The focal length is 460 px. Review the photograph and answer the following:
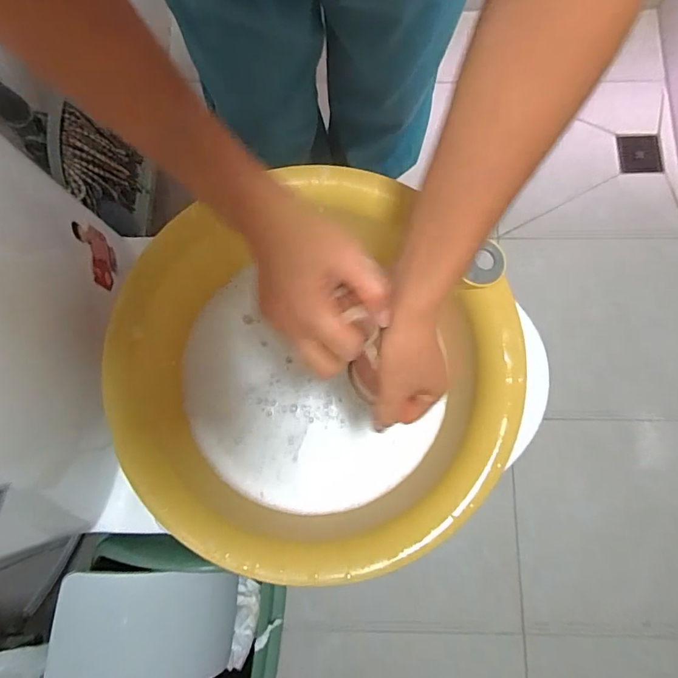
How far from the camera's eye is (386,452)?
0.477m

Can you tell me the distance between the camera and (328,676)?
0.844 meters

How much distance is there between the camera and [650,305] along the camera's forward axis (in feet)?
3.308

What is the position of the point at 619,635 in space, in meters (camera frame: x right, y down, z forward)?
(0.527, 0.557, 0.861)

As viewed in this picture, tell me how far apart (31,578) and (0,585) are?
0.039 metres

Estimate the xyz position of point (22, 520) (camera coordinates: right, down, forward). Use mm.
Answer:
(-334, 192, 484)

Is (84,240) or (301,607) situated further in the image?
(301,607)

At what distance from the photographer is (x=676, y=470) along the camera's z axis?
92.5cm

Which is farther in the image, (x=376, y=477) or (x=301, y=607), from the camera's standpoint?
(x=301, y=607)

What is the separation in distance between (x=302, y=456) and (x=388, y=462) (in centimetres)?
9.0

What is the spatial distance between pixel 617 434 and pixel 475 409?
27.34 inches

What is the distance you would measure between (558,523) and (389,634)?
1.300 feet

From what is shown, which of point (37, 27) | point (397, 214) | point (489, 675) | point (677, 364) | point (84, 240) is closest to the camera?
point (37, 27)

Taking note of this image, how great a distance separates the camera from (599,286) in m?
1.002

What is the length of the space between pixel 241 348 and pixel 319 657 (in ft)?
2.256

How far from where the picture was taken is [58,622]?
508 mm

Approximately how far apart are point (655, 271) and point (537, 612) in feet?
2.479

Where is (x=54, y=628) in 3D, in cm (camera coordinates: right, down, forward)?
(-31.4, 31.9, 50.5)

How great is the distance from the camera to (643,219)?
1045 millimetres

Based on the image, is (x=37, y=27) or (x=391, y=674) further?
(x=391, y=674)

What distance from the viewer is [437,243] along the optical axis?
0.288 metres

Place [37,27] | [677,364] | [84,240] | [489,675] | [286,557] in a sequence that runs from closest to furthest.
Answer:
[37,27] < [286,557] < [84,240] < [489,675] < [677,364]

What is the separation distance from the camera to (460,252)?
28.8 cm
